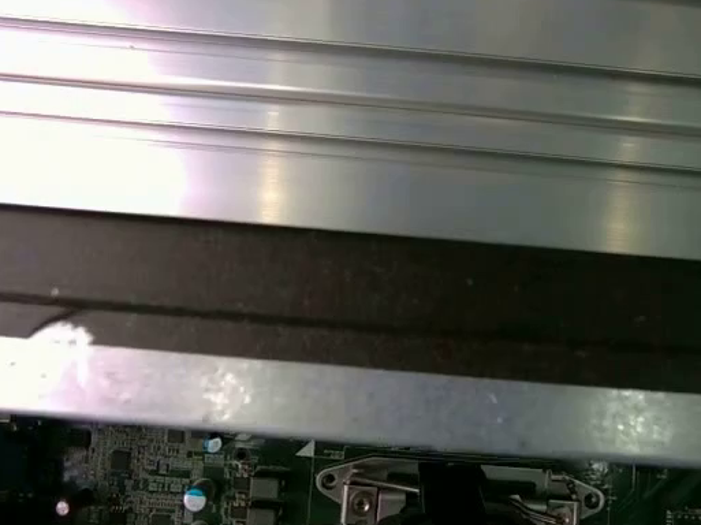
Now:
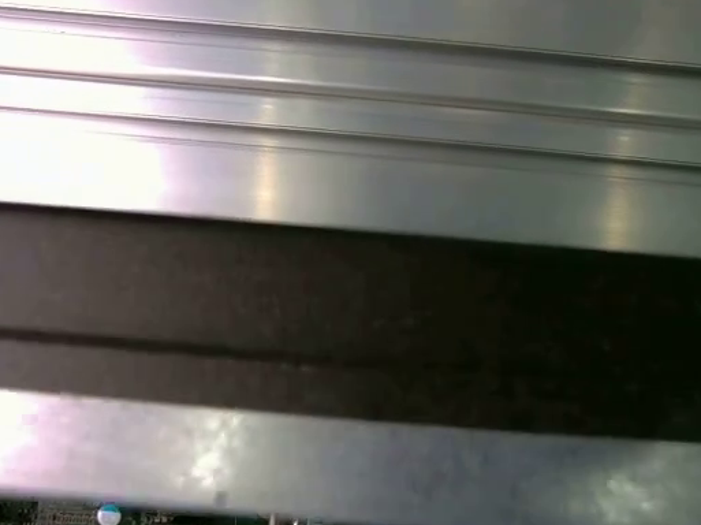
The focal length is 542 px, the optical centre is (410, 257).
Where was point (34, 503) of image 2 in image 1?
[122, 489]
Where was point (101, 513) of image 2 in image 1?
[187, 497]
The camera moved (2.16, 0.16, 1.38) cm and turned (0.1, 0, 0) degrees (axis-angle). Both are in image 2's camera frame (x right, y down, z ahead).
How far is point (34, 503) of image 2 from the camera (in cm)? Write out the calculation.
Same point in image 1: (122, 489)
Lens distortion: small
Corrected for the turn = (122, 489) rotated by (-0.1, 0, 0) degrees = (122, 490)
Shift in x = 122 − 34 = 88 px
Pixels from centre = 122 − 410 = -288 px
Depth = (focal length × move right − pixels from centre × move ahead) / shift = (542 × 2.16 − (-288) × 1.38) / 88 = (1170.72 − (-397.44)) / 88 = 1568.16 / 88 = 17.8 cm
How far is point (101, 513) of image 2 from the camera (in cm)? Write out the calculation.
Same point in image 1: (187, 497)
Lens distortion: small
Corrected for the turn = (187, 497) rotated by (-0.1, 0, 0) degrees = (187, 498)
Shift in x = 187 − 101 = 86 px
Pixels from centre = 187 − 410 = -223 px
Depth = (focal length × move right − pixels from centre × move ahead) / shift = (542 × 2.16 − (-223) × 1.38) / 86 = (1170.72 − (-307.74)) / 86 = 1478.46 / 86 = 17.2 cm
